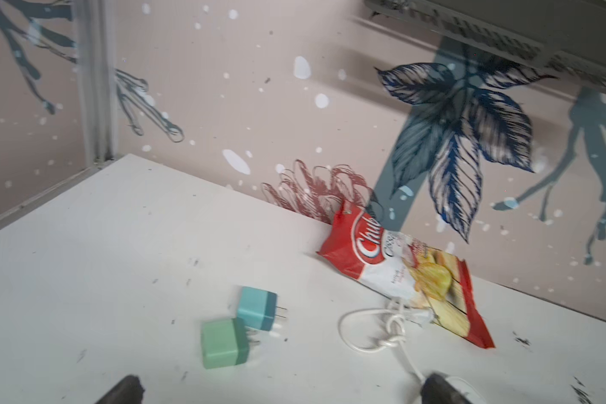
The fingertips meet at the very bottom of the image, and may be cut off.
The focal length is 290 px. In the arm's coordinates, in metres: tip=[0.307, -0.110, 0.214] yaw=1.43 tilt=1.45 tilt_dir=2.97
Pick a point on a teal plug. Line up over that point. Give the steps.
Teal plug: pixel (256, 308)
Where the gripper would land: below the picture
Error right in the picture ≈ 0.027 m
Error up in the picture ≈ 0.185 m
Picture right, in the arm's axes = (cos(yaw), sin(yaw)) = (cos(1.43), sin(1.43)) = (0.140, 0.990)
Picture up, in the arm's axes = (-sin(yaw), cos(yaw)) = (-0.990, 0.140)
Move = error right × picture right + error up × picture up = 0.027 × (0.140, 0.990) + 0.185 × (-0.990, 0.140) = (-0.179, 0.053) m
New position = tip + move = (0.307, -0.110) + (-0.179, 0.053) = (0.128, -0.057) m
Length of the move = √((-0.179)² + 0.053²) = 0.187 m
Lined up before moving (within 0.02 m)? 0.187 ≥ 0.02, so no
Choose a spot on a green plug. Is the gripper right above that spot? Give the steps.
Green plug: pixel (224, 343)
Where the gripper would land: below the picture
Error right in the picture ≈ -0.004 m
Error up in the picture ≈ 0.135 m
Picture right, in the arm's axes = (cos(yaw), sin(yaw)) = (cos(1.43), sin(1.43)) = (0.140, 0.990)
Picture up, in the arm's axes = (-sin(yaw), cos(yaw)) = (-0.990, 0.140)
Move = error right × picture right + error up × picture up = -0.004 × (0.140, 0.990) + 0.135 × (-0.990, 0.140) = (-0.134, 0.015) m
New position = tip + move = (0.307, -0.110) + (-0.134, 0.015) = (0.173, -0.095) m
Length of the move = √((-0.134)² + 0.015²) = 0.135 m
Lined up (within 0.02 m)? 0.135 ≥ 0.02, so no
